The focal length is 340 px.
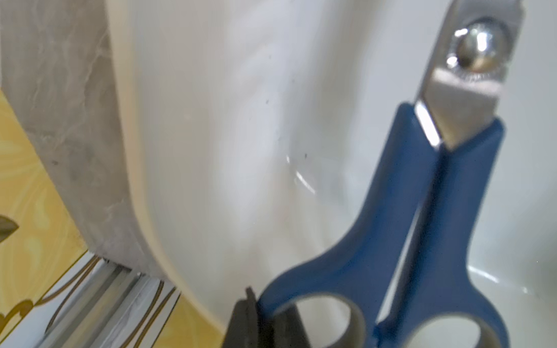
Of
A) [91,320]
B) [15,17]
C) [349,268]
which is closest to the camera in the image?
[349,268]

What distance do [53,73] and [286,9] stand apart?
14.3 centimetres

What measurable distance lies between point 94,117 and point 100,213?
0.090 m

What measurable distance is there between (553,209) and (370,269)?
83 millimetres

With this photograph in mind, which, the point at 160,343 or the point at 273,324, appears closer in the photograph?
the point at 273,324

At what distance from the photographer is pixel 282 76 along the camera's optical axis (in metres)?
0.125

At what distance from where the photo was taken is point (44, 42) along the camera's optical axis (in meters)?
0.163

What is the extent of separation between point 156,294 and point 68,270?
86 mm

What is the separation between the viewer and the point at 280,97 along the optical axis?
0.432ft

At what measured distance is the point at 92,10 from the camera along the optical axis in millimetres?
139

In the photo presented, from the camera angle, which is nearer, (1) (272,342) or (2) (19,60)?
(1) (272,342)

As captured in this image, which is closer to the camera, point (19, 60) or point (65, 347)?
point (19, 60)

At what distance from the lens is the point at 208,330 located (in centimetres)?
32.2

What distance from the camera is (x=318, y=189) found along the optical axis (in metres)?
0.154

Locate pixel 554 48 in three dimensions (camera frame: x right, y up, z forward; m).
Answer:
(0.074, 0.032, 0.092)

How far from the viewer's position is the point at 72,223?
0.300 m

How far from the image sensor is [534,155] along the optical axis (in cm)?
11.2

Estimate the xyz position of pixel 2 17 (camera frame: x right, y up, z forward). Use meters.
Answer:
(-0.146, 0.077, 0.163)

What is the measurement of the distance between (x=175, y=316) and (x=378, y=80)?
11.77 inches

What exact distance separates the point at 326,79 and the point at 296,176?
48 millimetres

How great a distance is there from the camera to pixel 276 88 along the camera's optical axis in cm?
13.0

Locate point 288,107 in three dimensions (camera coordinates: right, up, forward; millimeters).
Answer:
(4, 25, 133)

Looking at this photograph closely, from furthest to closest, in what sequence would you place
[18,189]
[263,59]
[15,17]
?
[18,189] → [15,17] → [263,59]
